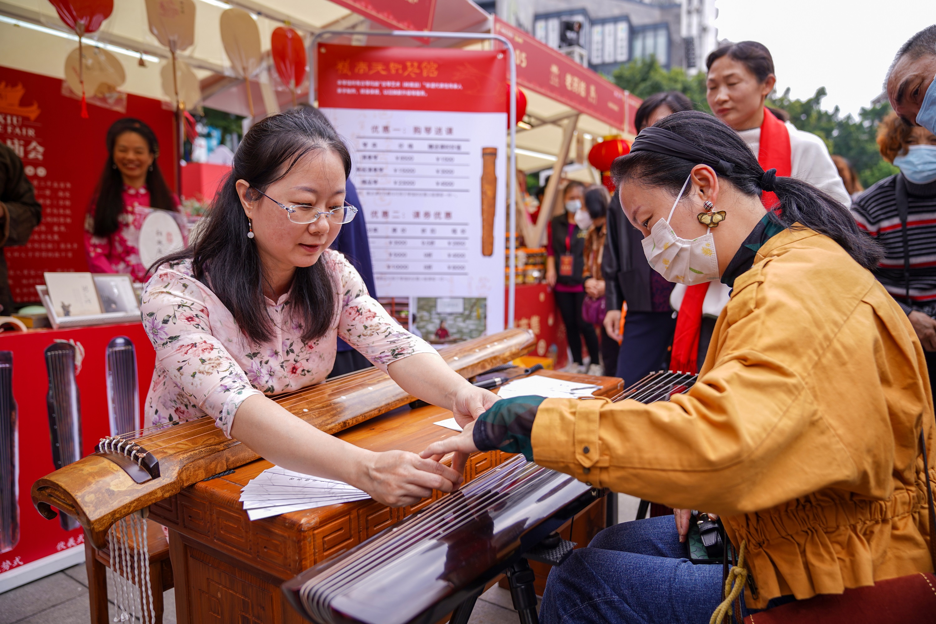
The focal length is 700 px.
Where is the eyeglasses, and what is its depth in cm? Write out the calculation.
Location: (314, 212)
Edges: (251, 187), (353, 218)
Span in the image = √((353 - 251)² + (218 - 187)²) = 107 px
Physical span ≈ 16.5 cm
Distance from the camera = focal length · physical span / span in the image = 700 · 16.5 / 107 = 107.9 cm
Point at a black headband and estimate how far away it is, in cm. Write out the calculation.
Location: (677, 149)
Edges: (637, 135), (734, 168)
Span in the image = √((734 - 637)² + (168 - 135)²) = 102 px
Physical span ≈ 13.3 cm
Distance from the camera = focal length · physical span / span in the image = 700 · 13.3 / 102 = 91.3 cm
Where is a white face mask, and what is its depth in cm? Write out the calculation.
Location: (680, 253)
Edges: (653, 226), (713, 281)
Span in the image = √((713 - 653)² + (281 - 226)²) = 81 px
Physical span ≈ 11.2 cm
Distance from the camera = focal length · physical span / span in the image = 700 · 11.2 / 81 = 96.8 cm
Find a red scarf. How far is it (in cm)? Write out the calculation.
Location: (697, 293)
Edges: (671, 369), (783, 124)
Span in the image = √((783 - 671)² + (369 - 124)²) = 269 px
Physical span ≈ 63.7 cm
Distance from the camera = focal length · physical span / span in the image = 700 · 63.7 / 269 = 165.8 cm
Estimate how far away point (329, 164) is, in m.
1.09
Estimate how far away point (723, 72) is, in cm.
175.2
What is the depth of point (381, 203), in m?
2.21
